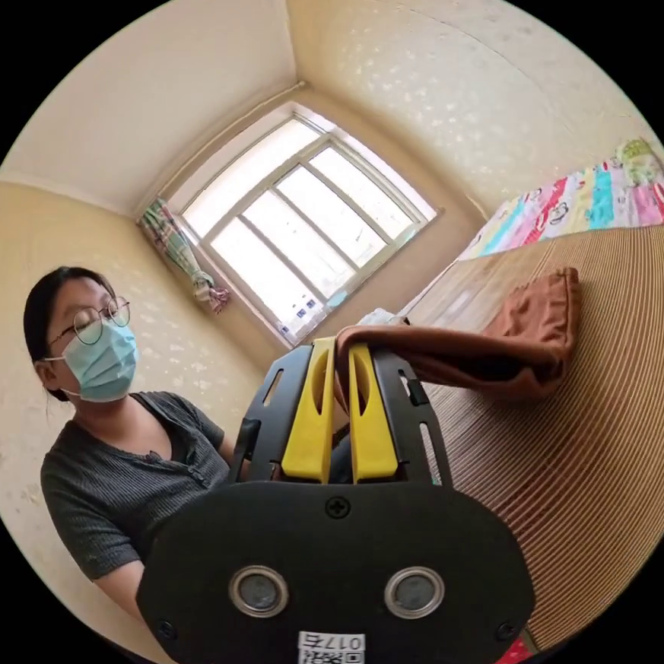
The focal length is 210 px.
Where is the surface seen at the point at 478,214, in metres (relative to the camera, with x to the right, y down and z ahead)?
(1.354, -1.111, 1.520)

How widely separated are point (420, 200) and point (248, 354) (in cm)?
215.9

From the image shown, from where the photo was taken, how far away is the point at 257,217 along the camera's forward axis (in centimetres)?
187.5

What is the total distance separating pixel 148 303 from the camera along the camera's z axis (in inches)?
43.13

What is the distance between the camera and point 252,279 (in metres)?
1.93

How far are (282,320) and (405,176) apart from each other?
1.79 metres

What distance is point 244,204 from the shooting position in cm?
185.1

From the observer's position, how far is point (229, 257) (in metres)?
1.92

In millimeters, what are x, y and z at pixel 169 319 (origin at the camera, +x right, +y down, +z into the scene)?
(-1110, -97, 1198)

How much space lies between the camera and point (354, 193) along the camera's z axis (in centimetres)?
184.2

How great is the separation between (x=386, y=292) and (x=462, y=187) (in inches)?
48.69

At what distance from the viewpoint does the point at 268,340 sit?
1852mm

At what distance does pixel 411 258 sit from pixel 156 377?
1951 millimetres

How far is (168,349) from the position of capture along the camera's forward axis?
1.02m

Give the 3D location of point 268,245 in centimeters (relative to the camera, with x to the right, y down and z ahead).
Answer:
(-60.2, -82.9, 188.5)

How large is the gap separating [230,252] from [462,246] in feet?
7.26

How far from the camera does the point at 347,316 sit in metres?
1.75

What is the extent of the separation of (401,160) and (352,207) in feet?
2.27
